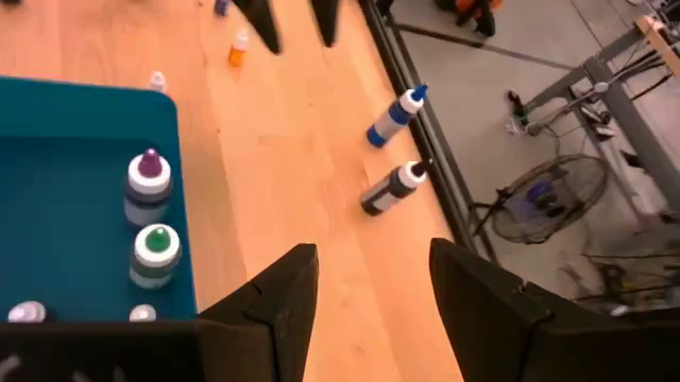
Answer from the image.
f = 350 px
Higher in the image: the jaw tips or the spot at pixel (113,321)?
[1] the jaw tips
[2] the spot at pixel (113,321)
1
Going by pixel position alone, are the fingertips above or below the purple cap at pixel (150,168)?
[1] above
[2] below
2
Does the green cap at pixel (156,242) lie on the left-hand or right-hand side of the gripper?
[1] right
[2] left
2
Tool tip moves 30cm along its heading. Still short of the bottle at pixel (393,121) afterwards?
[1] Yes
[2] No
1
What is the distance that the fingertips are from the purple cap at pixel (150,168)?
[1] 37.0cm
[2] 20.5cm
2
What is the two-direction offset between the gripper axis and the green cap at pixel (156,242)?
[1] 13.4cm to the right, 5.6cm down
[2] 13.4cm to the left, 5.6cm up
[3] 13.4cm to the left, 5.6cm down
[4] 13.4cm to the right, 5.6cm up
3
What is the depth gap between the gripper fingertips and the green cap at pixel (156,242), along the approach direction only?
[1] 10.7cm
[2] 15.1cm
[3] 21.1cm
1
